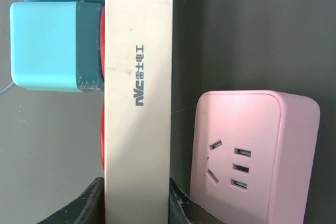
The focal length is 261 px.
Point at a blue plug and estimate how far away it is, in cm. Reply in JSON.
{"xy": [49, 48], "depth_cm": 12.4}
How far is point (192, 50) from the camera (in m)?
0.147
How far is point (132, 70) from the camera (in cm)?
10.9
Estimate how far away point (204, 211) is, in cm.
9.6
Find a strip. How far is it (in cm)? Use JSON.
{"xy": [136, 106], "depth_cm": 11.0}
